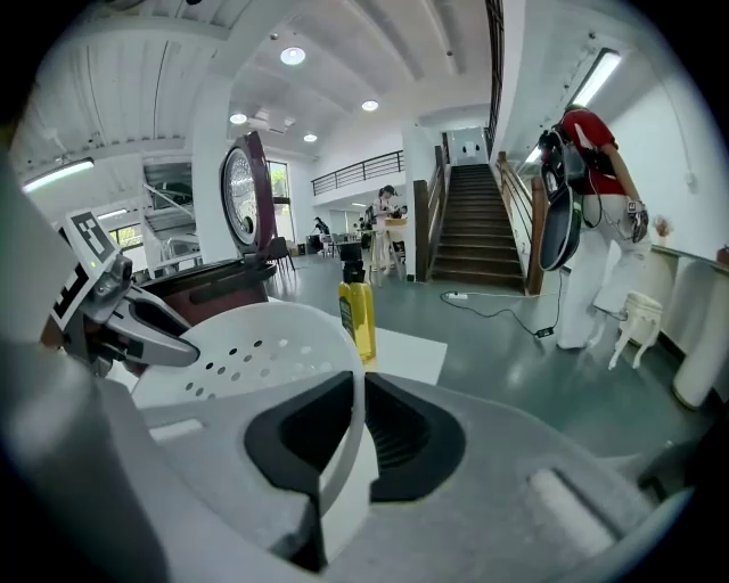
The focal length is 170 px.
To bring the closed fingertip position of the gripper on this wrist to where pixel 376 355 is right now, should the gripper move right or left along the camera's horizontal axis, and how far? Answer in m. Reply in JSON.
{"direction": "right", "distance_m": 0.037}

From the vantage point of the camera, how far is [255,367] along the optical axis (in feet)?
0.53

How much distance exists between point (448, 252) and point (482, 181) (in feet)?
9.06

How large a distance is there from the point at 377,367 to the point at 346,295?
0.452 ft

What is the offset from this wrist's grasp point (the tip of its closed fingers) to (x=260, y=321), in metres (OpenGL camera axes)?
(-0.104, 0.013, -0.066)

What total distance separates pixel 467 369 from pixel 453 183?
175.56 inches

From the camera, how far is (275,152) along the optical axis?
17.235 feet

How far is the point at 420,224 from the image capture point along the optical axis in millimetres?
1995

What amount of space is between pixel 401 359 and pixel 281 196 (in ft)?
25.18

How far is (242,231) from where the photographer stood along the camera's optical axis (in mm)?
397

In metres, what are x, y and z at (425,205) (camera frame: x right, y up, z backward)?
(0.798, 0.979, -1.911)

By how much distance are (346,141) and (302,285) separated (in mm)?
6056

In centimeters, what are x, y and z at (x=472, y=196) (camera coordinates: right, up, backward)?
(238.3, 189.7, -302.4)

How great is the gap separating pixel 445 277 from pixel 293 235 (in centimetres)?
632.6

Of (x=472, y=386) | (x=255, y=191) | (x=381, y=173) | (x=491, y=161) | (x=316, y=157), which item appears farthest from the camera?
(x=316, y=157)

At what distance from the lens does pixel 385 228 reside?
2338 millimetres

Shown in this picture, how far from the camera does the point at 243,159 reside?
0.893ft

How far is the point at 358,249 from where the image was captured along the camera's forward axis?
0.24 meters

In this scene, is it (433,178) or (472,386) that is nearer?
(472,386)

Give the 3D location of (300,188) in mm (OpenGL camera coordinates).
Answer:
(-2500, 4041, -6363)

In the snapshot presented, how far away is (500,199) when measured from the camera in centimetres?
263.1

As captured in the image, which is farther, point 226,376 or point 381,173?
point 381,173

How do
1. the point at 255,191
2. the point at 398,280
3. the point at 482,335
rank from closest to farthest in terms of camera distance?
the point at 255,191, the point at 482,335, the point at 398,280

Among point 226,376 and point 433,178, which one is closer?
point 226,376

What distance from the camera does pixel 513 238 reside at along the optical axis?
78.60 inches

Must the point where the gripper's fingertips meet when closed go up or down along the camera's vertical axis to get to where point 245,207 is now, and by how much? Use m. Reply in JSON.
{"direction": "up", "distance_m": 0.239}

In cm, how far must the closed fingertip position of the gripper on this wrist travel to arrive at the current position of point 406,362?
21.4
